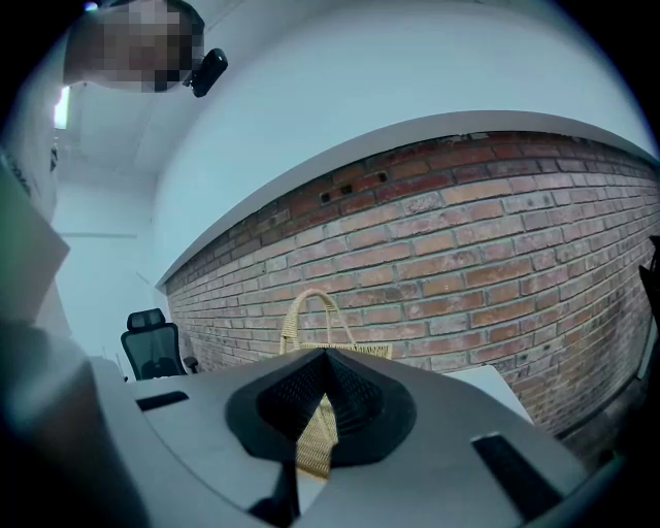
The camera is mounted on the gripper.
The surface at (418, 358) has a depth from the camera of 398 millimetres.
The real-world distance between the surface at (244, 311) and the surface at (418, 358) is approximately 744 millimetres.
The surface at (377, 162) lies at roughly 425 millimetres from the camera.
Behind the surface at (359, 347), at a greater camera distance, sits the surface at (257, 293), by 371 millimetres.
Going straight from the surface at (377, 162) to the surface at (257, 293) covers 687 millimetres.
